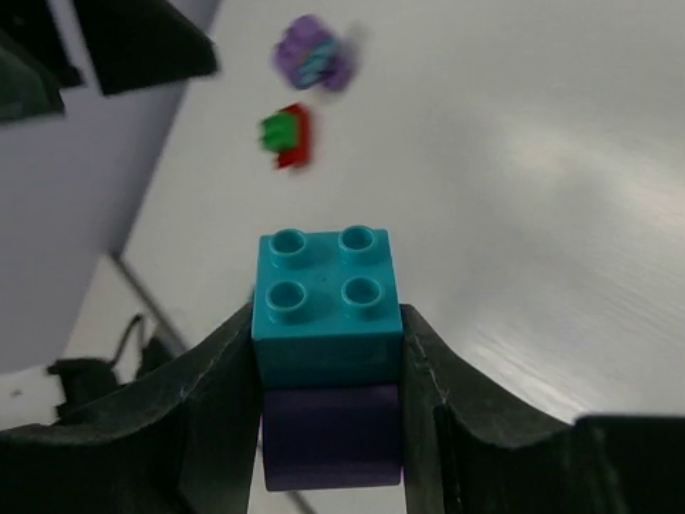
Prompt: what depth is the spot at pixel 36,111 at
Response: ~6.3 inches.

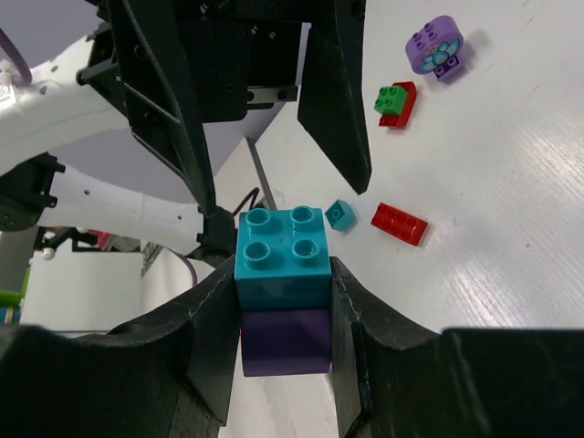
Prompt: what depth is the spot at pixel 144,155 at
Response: ~30.1 inches.

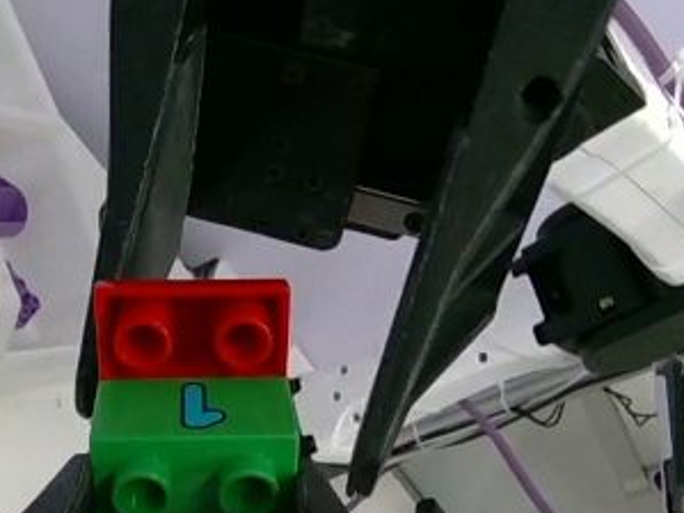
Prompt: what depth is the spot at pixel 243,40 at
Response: ~7.8 inches.

